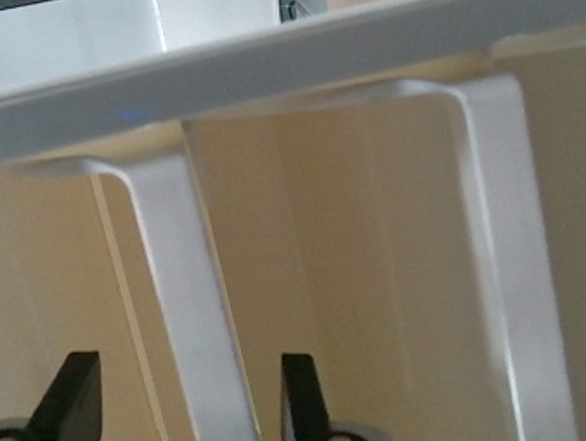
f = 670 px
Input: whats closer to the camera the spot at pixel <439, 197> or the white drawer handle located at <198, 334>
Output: The white drawer handle located at <198, 334>, by the look of it.
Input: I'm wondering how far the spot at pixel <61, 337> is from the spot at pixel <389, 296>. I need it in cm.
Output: 12 centimeters
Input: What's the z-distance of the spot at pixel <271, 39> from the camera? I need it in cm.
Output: About 12 centimeters.
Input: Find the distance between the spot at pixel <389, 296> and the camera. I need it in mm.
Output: Estimated at 240 millimeters.
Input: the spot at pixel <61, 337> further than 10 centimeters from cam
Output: yes
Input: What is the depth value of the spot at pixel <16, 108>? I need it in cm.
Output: That's 11 centimeters.
